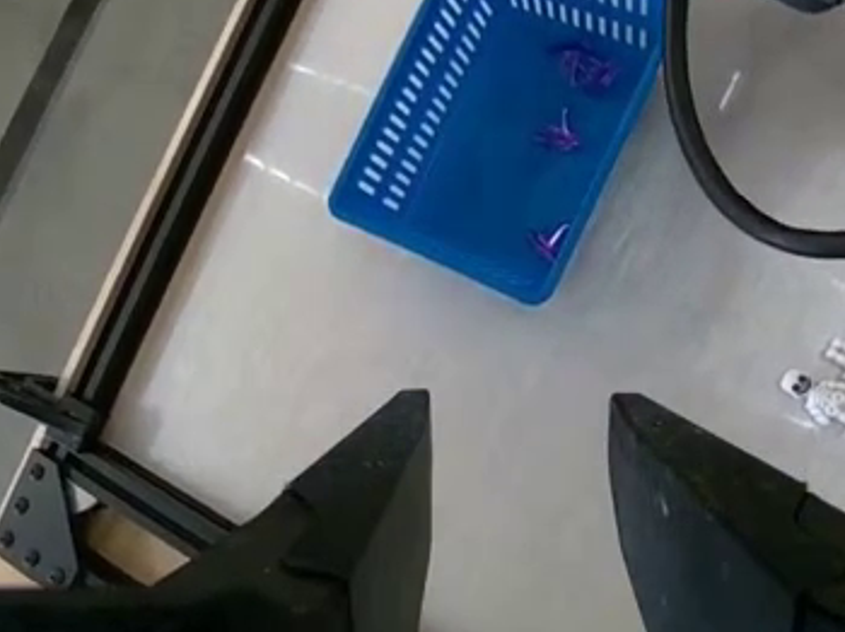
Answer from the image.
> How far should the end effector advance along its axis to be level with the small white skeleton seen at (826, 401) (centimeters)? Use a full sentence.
Looking down the gripper's axis, the fingertips are behind the small white skeleton seen at (826, 401) by 20.5cm.
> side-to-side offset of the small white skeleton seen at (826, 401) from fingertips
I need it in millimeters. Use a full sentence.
Laterally, the small white skeleton seen at (826, 401) lies away from the gripper tips by 152mm right.
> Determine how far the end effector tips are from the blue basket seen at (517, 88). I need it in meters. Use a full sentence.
Measured at the fingertips, my distance to the blue basket seen at (517, 88) is 0.316m.
